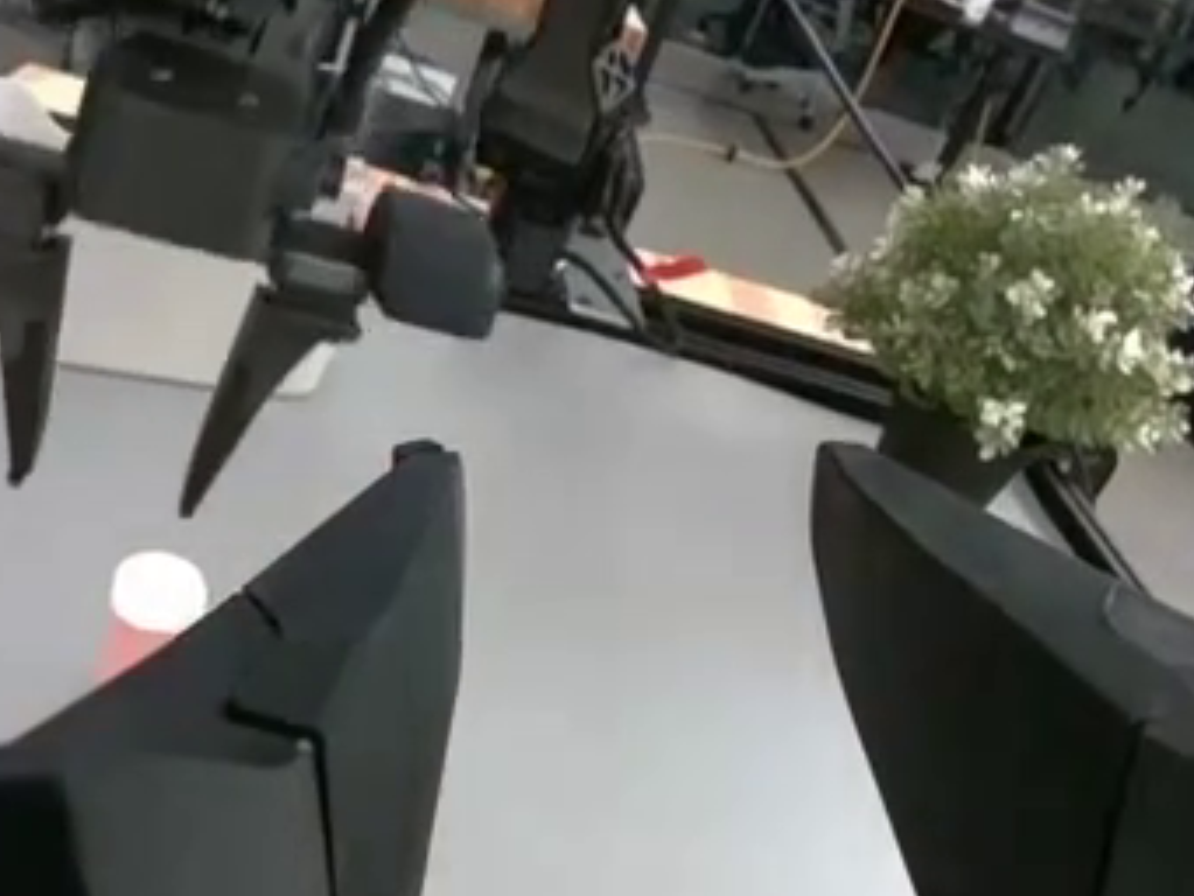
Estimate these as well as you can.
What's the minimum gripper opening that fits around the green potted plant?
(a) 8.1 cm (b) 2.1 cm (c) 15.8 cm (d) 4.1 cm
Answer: c
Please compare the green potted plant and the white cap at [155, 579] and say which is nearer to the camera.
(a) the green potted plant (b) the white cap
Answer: b
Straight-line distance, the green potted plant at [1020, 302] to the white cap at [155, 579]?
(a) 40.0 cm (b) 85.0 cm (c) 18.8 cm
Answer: a
